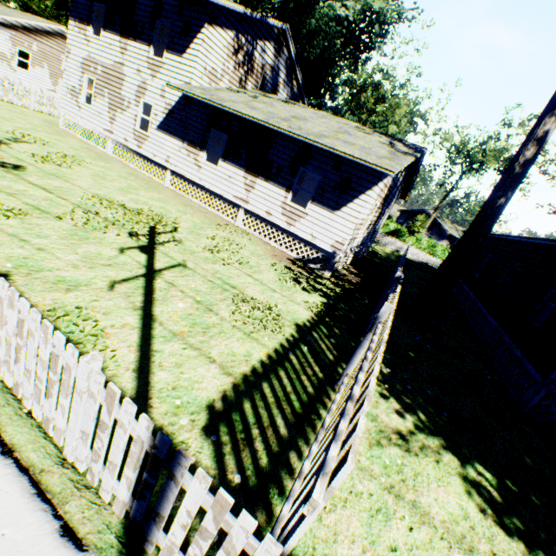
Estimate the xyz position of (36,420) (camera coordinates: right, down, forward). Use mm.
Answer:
(-2548, 1496, 2928)

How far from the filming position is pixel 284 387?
4.86m

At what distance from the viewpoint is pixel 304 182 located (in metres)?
21.8

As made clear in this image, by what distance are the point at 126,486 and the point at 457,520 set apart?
438 cm

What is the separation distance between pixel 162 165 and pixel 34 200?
842 centimetres

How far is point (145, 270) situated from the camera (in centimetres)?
652

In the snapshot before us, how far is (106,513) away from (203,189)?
1351cm

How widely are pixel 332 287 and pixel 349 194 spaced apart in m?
3.75

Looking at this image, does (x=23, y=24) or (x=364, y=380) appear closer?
(x=364, y=380)

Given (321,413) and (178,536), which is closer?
(178,536)

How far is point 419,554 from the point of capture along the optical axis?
10.7ft

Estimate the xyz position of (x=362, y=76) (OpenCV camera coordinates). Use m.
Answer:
(11.51, -27.45, 37.78)

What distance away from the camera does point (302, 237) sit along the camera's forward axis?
39.2ft

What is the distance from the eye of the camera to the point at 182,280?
680 centimetres

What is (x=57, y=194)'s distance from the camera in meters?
8.48

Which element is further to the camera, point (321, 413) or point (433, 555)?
point (321, 413)

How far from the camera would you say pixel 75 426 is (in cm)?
256

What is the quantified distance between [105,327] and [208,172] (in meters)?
11.0

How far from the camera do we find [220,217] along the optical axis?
13.7 meters

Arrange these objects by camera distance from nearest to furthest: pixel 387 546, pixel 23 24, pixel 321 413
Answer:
1. pixel 387 546
2. pixel 321 413
3. pixel 23 24

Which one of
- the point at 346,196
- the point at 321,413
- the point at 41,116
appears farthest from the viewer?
the point at 41,116

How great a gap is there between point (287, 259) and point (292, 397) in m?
7.74

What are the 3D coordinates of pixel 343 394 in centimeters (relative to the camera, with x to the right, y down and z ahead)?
(98, 174, 415)
